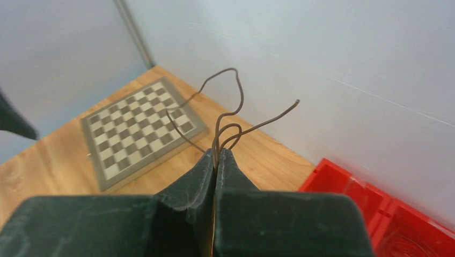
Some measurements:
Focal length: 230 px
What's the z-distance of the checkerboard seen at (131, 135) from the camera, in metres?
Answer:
Maybe 0.617 metres.
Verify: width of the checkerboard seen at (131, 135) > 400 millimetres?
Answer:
no
